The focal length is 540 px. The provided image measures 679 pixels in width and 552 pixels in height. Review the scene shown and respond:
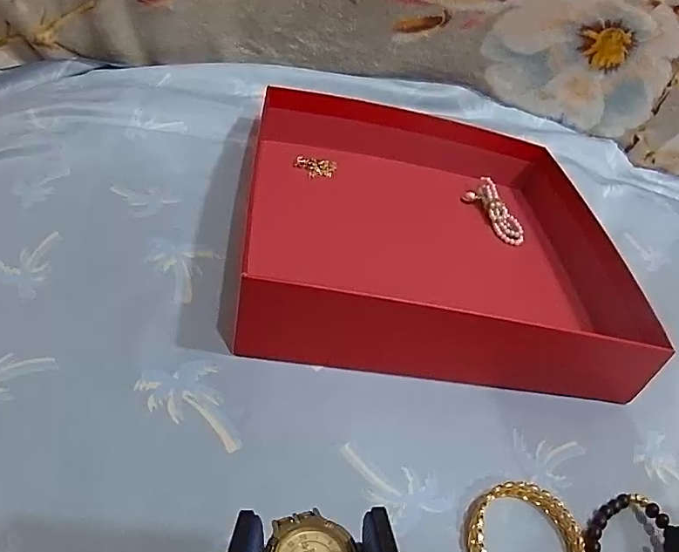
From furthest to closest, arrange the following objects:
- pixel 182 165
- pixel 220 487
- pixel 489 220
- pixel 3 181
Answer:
1. pixel 489 220
2. pixel 182 165
3. pixel 3 181
4. pixel 220 487

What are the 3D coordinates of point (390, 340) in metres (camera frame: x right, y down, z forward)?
(0.023, 0.029, 0.244)

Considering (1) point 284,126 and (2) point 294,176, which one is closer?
(2) point 294,176

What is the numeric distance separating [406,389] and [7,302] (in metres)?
0.209

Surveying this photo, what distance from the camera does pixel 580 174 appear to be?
0.486 metres

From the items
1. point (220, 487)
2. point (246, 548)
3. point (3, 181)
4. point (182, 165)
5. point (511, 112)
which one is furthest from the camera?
point (511, 112)

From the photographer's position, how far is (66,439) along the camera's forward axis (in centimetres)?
18.8

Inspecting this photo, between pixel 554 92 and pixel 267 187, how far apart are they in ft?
1.199

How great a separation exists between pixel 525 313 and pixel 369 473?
17.0 centimetres

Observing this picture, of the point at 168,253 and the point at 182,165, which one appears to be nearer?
the point at 168,253

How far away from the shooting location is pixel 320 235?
1.111 ft

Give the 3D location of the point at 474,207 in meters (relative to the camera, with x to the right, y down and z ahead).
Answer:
(0.107, -0.057, 0.419)

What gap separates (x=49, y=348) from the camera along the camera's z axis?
222 mm

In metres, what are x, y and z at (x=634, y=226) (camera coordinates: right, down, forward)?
(0.285, -0.060, 0.467)

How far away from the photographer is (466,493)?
21.5cm

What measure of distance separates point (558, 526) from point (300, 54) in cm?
47.4

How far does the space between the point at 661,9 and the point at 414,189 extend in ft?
1.172

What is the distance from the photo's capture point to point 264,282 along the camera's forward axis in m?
0.219

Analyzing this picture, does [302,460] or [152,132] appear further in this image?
[152,132]

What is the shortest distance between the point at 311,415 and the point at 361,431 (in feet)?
0.076

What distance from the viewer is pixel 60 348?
0.735ft

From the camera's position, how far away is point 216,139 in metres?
0.409

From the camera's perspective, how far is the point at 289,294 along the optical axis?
0.225 metres
